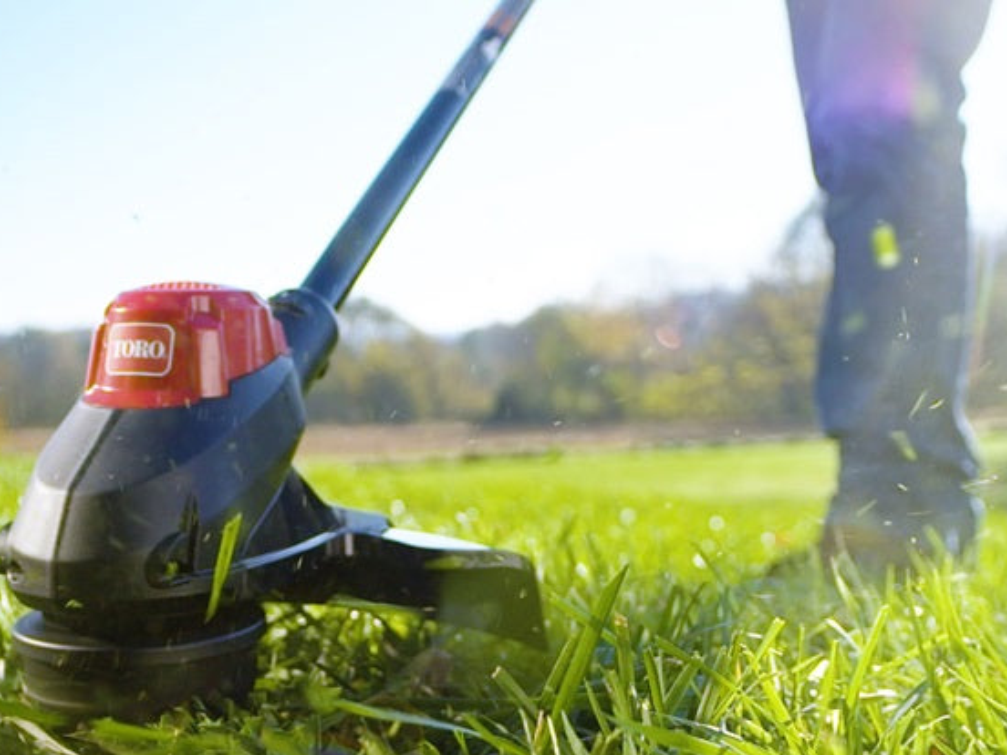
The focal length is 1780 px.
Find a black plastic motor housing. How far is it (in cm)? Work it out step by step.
Location: (148, 500)
Endpoints: (17, 595), (301, 398)
Size in pixels = √((301 − 17)² + (595 − 398)²) = 346 px
True size ≈ 14.5 cm
Depth = focal length × true size / size in pixels = 1780 × 14.5 / 346 = 74.6 cm
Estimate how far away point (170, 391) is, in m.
0.759
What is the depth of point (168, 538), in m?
0.740
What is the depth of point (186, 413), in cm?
75.8
